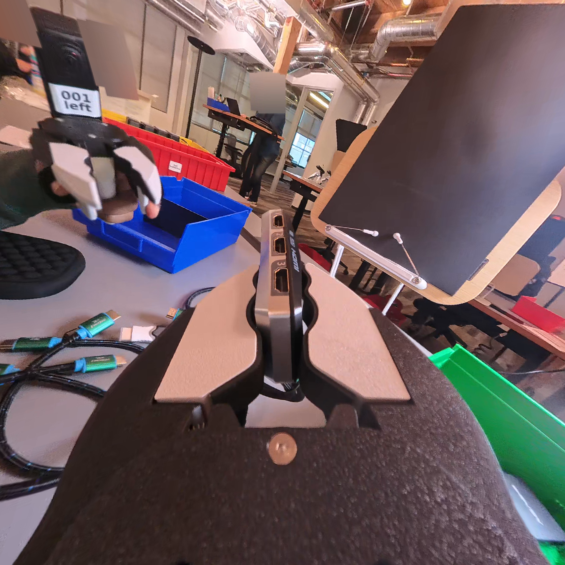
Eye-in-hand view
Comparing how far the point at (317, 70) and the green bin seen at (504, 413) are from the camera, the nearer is the green bin seen at (504, 413).
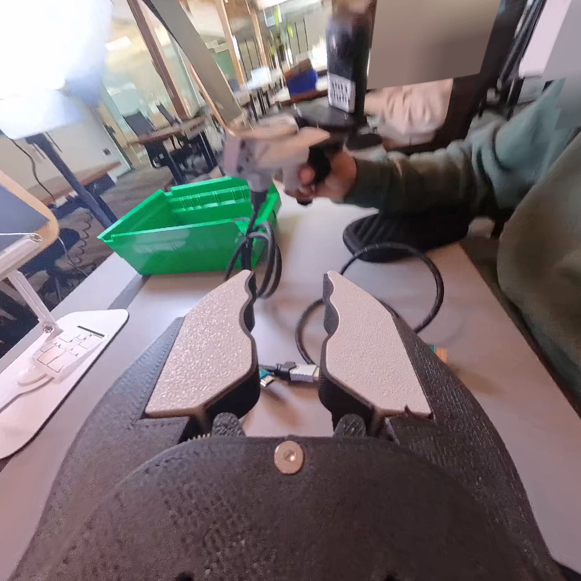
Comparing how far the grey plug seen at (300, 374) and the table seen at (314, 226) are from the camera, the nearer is the grey plug.
